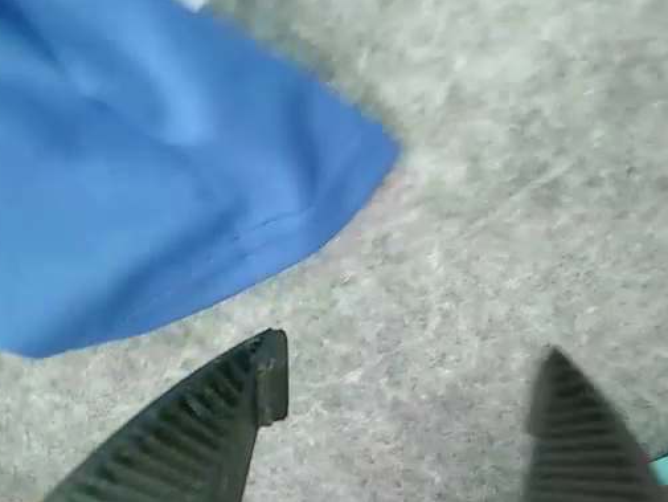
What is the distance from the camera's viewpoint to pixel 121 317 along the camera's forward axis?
214 millimetres

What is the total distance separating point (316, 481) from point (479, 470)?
0.069m

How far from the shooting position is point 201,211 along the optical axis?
0.643ft

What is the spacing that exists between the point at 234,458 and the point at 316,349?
12.4 cm

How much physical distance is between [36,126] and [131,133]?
30mm

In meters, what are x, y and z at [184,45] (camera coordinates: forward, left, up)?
(0.177, 0.044, 0.061)

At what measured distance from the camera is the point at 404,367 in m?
0.227

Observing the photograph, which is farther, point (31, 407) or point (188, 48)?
point (31, 407)

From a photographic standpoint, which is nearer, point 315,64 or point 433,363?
point 315,64

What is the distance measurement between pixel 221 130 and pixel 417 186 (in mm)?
65

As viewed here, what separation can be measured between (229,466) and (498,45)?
0.456 feet

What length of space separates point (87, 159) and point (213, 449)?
12.8 centimetres

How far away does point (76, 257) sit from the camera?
20.4 cm

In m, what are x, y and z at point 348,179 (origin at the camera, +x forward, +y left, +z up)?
(0.194, -0.005, 0.023)

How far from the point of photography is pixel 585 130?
18.6 centimetres

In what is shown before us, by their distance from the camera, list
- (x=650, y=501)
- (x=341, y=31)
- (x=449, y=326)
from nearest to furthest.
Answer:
(x=650, y=501), (x=341, y=31), (x=449, y=326)

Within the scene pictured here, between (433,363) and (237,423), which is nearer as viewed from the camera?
(237,423)

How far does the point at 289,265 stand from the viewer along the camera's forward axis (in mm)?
207

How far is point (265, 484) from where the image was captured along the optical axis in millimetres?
257

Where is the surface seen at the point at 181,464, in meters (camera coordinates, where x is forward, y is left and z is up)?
(0.091, 0.023, -0.033)

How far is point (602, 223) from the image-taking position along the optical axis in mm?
199

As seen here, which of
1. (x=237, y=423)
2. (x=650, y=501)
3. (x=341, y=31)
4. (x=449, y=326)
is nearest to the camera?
(x=650, y=501)

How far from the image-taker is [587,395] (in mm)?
105
